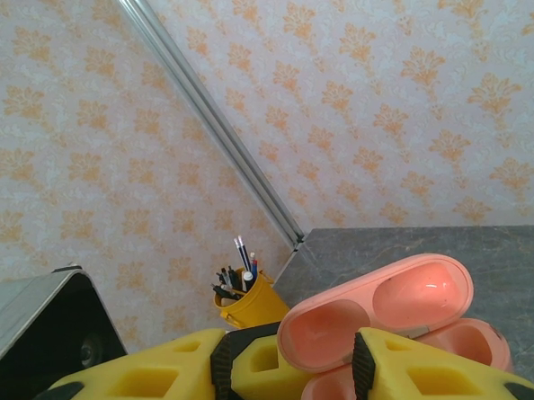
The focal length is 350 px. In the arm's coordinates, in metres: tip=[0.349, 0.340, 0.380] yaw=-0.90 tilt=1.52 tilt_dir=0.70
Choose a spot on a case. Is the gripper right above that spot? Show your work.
Case: at (378, 310)
Where the gripper would land: (336, 396)
Gap right in the picture: about 0.022 m
Gap up in the picture: about 0.015 m
Picture right, in the arm's axes = (cos(yaw), sin(yaw)) = (cos(-0.90), sin(-0.90)) = (0.622, -0.783)
Picture up, in the arm's axes = (-sin(yaw), cos(yaw)) = (0.783, 0.622)
Move = gap right * picture right + gap up * picture up = 0.022 * (0.622, -0.783) + 0.015 * (0.783, 0.622) = (0.025, -0.008) m
New position = tip + move = (0.349, 0.340) + (0.025, -0.008) = (0.374, 0.332) m
Distance to move = sqrt(0.025^2 + (-0.008)^2) = 0.026 m
Lined up (within 0.02 m)? 0.026 >= 0.02, so no
